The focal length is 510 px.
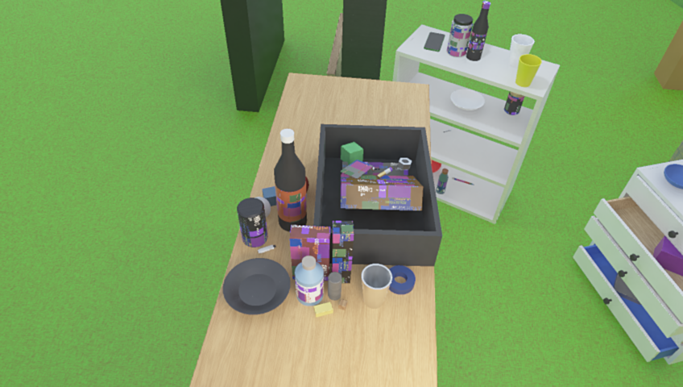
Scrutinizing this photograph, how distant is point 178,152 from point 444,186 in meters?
1.404

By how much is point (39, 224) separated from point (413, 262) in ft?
6.278

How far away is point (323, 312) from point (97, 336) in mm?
1248

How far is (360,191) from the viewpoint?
1.247 metres

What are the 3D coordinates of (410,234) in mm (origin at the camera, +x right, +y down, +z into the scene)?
(160, 94, 1172)

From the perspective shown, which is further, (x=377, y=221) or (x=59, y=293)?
(x=59, y=293)

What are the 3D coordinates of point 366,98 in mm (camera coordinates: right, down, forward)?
(87, -325, 1738)

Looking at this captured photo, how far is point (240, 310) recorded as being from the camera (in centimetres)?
113.3

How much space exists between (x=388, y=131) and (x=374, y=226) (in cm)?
28.8

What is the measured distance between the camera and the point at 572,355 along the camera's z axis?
6.425ft

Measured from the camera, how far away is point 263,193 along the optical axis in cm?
136.3

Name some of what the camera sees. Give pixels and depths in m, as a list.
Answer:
- cup (377, 280): 1.172 m
- box (381, 193): 1.248 m
- cylinder (334, 285): 1.137 m

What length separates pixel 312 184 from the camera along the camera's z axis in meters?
1.445

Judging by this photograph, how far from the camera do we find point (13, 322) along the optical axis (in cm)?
199.1

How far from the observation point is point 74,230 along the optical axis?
2.314m

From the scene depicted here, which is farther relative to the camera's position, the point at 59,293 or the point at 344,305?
the point at 59,293

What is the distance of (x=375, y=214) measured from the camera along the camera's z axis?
1.369 metres

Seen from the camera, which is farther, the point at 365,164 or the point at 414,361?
the point at 365,164
